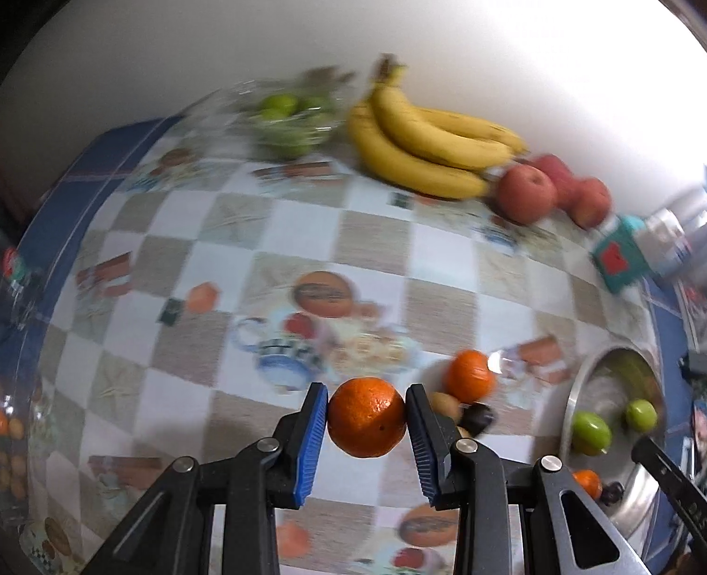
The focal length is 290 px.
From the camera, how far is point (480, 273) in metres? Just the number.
0.256
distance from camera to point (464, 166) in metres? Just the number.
0.273
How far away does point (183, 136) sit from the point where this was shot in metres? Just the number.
0.334
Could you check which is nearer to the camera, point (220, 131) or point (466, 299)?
point (466, 299)
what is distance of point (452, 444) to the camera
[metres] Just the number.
0.070
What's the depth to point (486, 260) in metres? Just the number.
0.264
